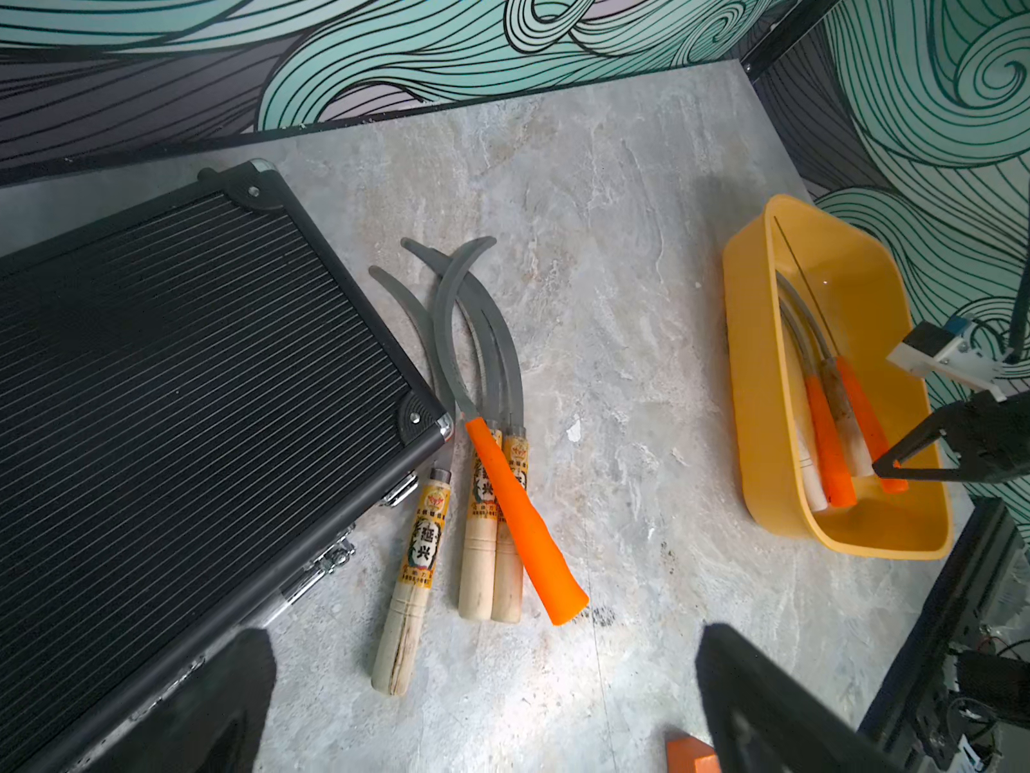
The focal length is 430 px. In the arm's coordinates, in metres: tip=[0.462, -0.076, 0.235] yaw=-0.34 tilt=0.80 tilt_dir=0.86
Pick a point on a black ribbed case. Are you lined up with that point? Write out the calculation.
Black ribbed case: pixel (109, 401)
Where the gripper would land, going straight down: (369, 558)
Error right in the image ≈ -0.139 m
Error up in the image ≈ 0.077 m
Image right, in the arm's axes = (cos(yaw), sin(yaw)) = (cos(-0.34), sin(-0.34)) = (0.943, -0.333)
Image up, in the arm's axes = (-sin(yaw), cos(yaw)) = (0.333, 0.943)
Move = error right × image right + error up × image up = -0.139 × (0.943, -0.333) + 0.077 × (0.333, 0.943) = (-0.105, 0.119) m
Goal = tip + move = (0.462, -0.076) + (-0.105, 0.119) = (0.357, 0.043) m
Length of the move = √((-0.105)² + 0.119²) = 0.159 m
Lined up (within 0.02 m)? 0.159 ≥ 0.02, so no
